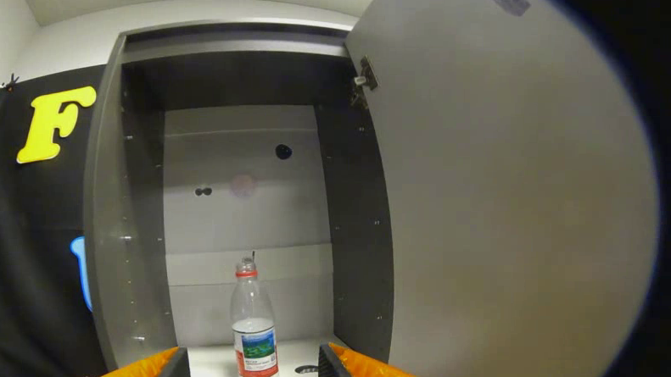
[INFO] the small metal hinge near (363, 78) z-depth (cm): 37
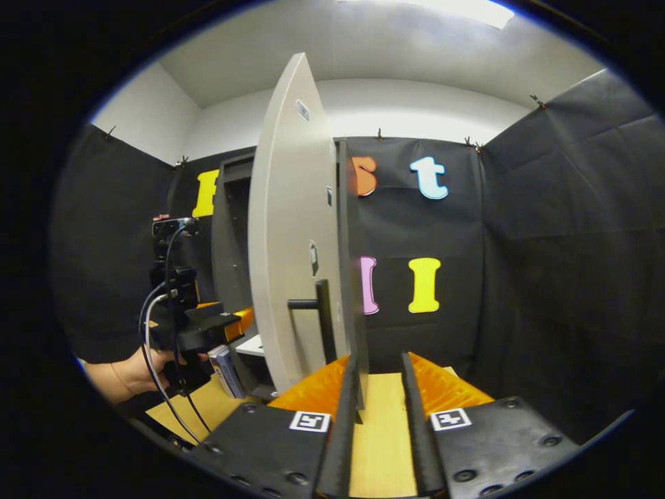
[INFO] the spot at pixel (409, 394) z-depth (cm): 8
